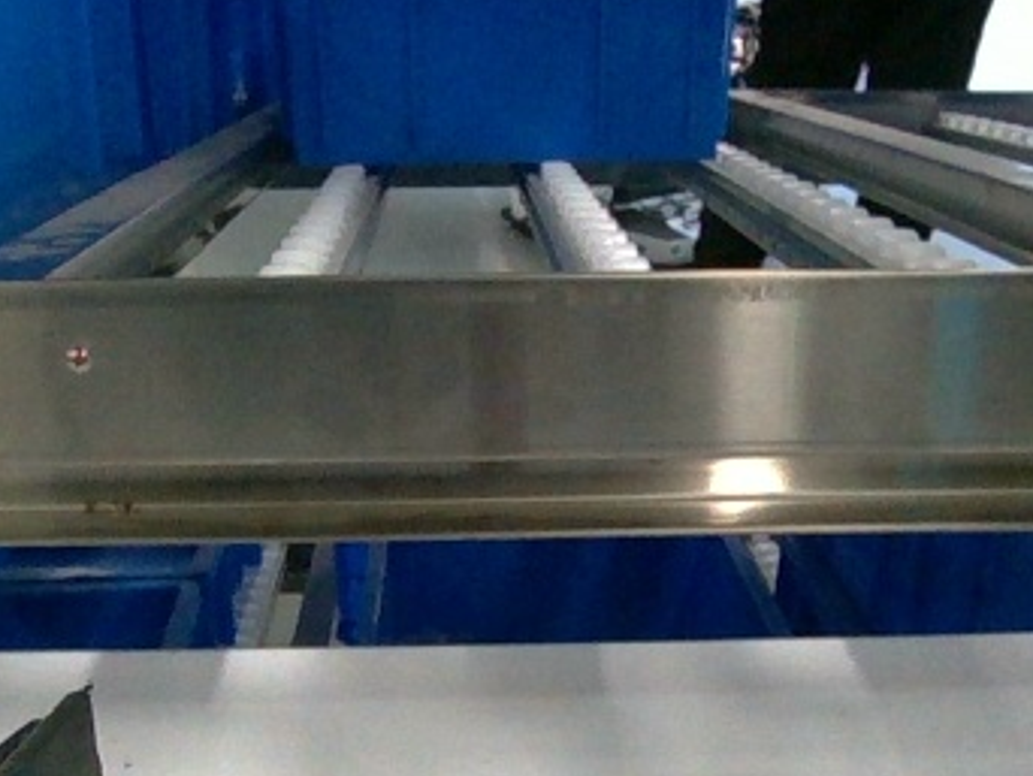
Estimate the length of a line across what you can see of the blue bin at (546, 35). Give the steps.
Actual span ≈ 31.7 cm
Edges: (283, 38), (730, 34)
Apparent span = √((730 − 283)² + (38 − 34)²) = 447 px
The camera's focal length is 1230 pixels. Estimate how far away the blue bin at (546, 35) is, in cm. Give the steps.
Depth = focal length × actual span ÷ apparent span = 1230 × 31.7 ÷ 447 = 87.2 cm
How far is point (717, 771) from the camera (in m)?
0.454
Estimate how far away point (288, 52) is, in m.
0.859
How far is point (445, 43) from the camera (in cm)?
86.2
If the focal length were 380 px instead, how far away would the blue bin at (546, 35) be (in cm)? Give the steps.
Depth = focal length × actual span ÷ apparent span = 380 × 31.7 ÷ 447 = 26.9 cm
